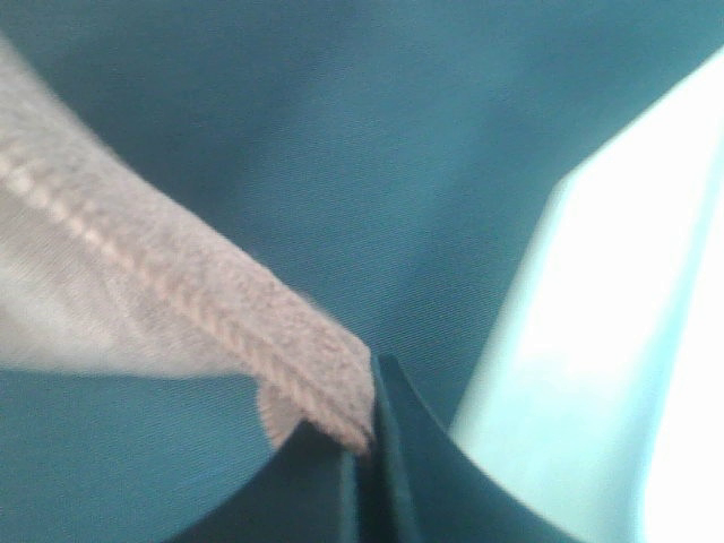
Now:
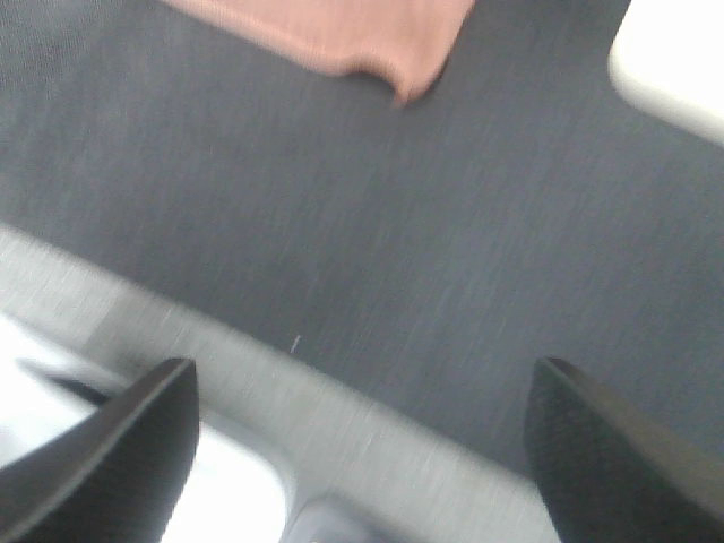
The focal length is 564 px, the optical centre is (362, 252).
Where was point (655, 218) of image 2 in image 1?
out of view
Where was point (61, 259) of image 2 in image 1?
out of view
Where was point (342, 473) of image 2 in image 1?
out of view
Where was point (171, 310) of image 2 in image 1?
out of view
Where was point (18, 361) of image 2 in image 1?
out of view
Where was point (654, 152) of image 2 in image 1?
out of view
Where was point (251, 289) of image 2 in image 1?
out of view
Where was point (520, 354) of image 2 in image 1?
out of view
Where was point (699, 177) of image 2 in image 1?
out of view
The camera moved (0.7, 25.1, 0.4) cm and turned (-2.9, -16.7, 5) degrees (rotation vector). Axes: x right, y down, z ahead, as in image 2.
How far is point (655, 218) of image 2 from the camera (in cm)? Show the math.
Match in image 1: out of view, so can't triangulate
Estimated depth ≈ 34.2 cm
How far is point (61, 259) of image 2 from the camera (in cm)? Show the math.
Match in image 1: out of view, so can't triangulate
Estimated depth ≈ 33.5 cm
